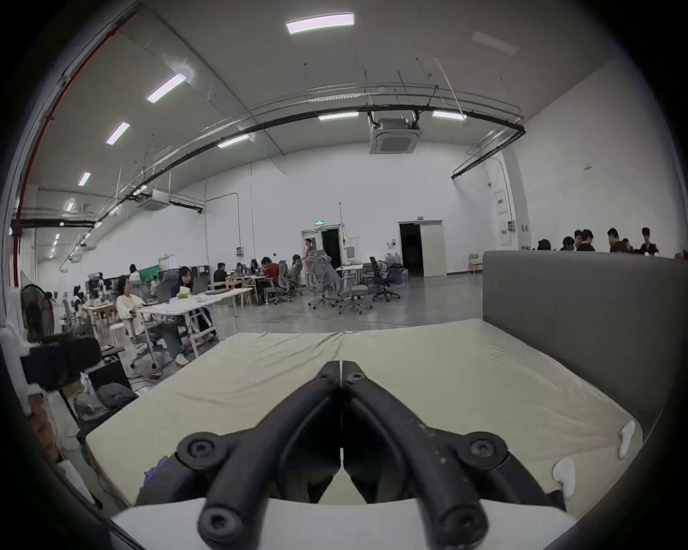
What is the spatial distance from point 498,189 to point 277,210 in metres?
8.680

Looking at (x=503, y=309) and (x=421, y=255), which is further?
(x=421, y=255)

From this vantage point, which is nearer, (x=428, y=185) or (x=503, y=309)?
(x=503, y=309)

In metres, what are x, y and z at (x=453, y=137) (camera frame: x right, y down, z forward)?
(4.094, -5.167, 5.760)

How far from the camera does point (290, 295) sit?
18.515 ft

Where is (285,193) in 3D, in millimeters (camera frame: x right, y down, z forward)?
(-2388, -3319, 7593)

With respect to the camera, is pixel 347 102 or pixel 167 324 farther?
pixel 347 102

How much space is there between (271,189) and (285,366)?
8.334m

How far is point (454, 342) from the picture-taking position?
1.041 m

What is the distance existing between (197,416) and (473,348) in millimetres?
1361

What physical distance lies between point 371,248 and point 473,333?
6.161 meters

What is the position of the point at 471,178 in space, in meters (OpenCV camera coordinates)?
(4.597, -3.509, 5.888)

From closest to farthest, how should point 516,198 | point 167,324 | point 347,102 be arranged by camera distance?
point 167,324, point 347,102, point 516,198

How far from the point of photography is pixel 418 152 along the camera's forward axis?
20.392 ft

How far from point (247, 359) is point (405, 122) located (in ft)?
14.509

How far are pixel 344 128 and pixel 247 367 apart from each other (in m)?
7.223

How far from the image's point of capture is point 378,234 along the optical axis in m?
6.998

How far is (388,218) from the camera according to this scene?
22.451 feet

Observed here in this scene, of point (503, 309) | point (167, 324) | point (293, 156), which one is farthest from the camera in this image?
point (293, 156)

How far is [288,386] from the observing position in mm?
801

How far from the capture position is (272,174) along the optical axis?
760.4 cm

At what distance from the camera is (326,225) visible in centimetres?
736.8

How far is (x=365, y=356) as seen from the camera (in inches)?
40.80
